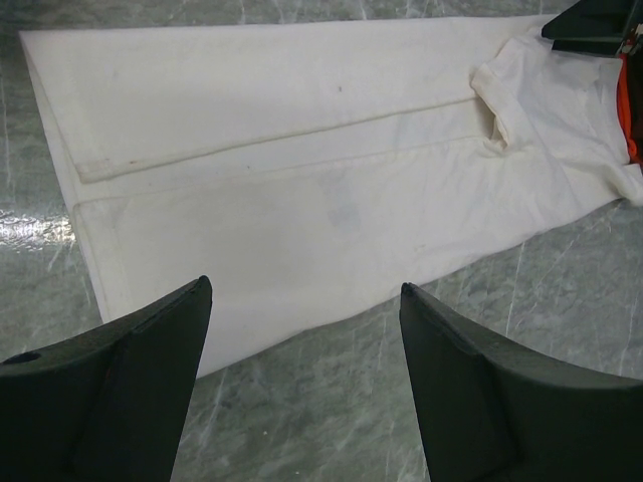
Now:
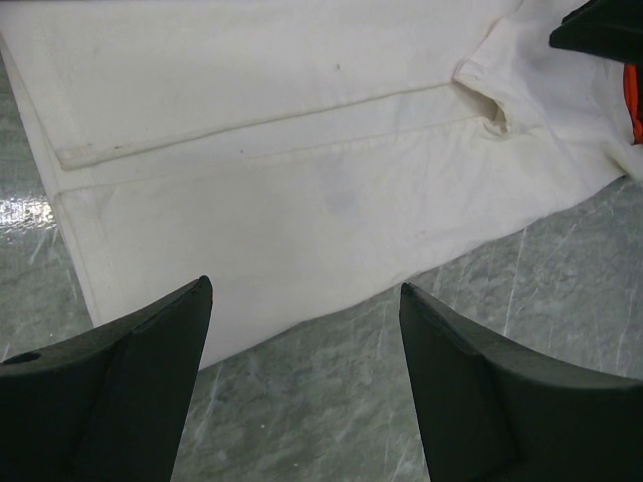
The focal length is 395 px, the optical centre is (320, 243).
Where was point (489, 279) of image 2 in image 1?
[488, 293]
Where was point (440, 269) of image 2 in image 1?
[439, 282]
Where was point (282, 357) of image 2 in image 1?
[285, 365]
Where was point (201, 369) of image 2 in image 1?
[204, 372]
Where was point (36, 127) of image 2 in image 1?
[59, 143]
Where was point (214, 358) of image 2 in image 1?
[218, 364]
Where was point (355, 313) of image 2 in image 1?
[356, 324]
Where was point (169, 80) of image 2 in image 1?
[181, 101]
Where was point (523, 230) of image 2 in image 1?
[521, 245]
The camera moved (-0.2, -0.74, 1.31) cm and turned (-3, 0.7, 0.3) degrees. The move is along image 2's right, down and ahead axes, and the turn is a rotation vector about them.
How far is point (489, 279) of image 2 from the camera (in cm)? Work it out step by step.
Match in image 1: (488, 293)
Lens distortion: small
Without the rotation = (488, 293) rotated by (3, -0.7, -0.3) degrees = (482, 271)
Parallax in y = 271 - 279 = -8 px, too small to triangulate
Estimated depth ≈ 40.8 cm
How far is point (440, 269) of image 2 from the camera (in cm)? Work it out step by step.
Match in image 1: (439, 282)
Lens distortion: small
Without the rotation = (439, 282) rotated by (3, -0.7, -0.3) degrees = (433, 260)
Parallax in y = 260 - 269 = -9 px, too small to triangulate
Estimated depth ≈ 37.9 cm
